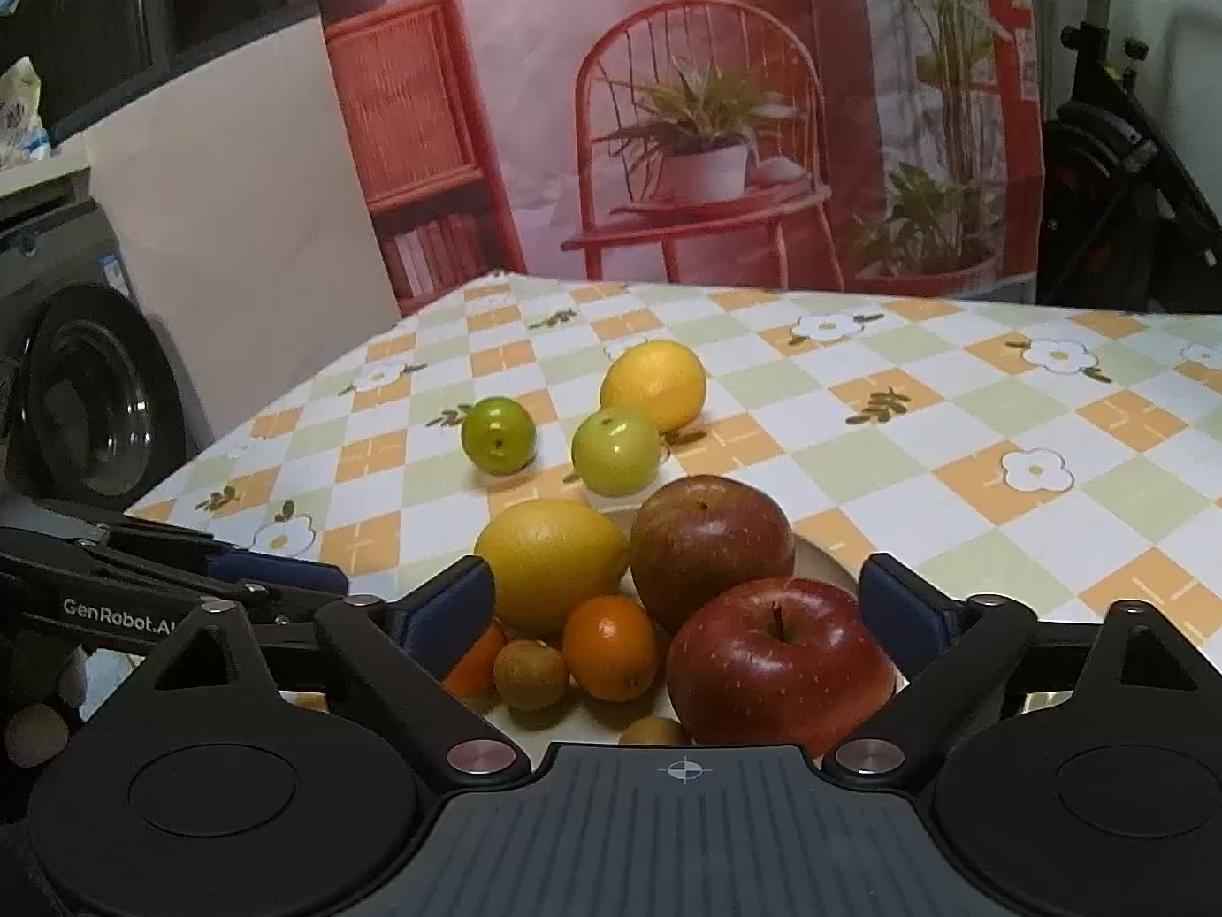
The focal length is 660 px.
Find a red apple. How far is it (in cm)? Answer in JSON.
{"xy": [779, 661], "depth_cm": 16.8}
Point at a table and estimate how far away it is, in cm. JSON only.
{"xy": [1016, 409], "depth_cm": 35.5}
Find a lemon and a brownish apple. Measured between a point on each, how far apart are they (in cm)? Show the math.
Lemon: at (652, 385), depth ≈ 37.1 cm
Brownish apple: at (712, 543), depth ≈ 22.1 cm
Offset across the image ≈ 6.4 cm
Depth offset = 37.1 − 22.1 = 15.0 cm
Straight-line distance = √(offset across the image² + depth offset²) = √(6.4² + 15.0²) = 16.3 cm
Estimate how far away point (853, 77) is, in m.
0.980
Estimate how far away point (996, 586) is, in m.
0.247
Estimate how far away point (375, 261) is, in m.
1.186
